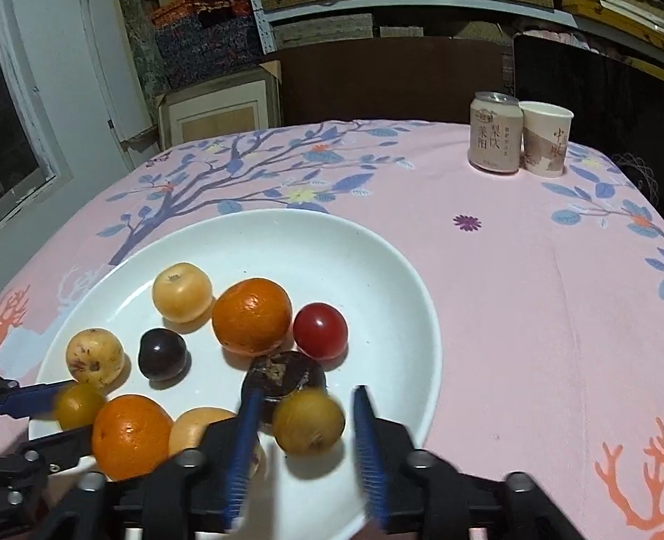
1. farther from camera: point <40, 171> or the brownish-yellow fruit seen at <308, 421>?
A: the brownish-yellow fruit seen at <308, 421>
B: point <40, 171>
B: point <40, 171>
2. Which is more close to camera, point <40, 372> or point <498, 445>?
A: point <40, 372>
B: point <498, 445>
B: point <498, 445>
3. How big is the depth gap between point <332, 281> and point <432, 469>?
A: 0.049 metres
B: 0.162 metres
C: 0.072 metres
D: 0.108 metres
B: 0.162 metres
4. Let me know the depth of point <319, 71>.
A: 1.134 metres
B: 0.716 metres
A: 1.134 metres
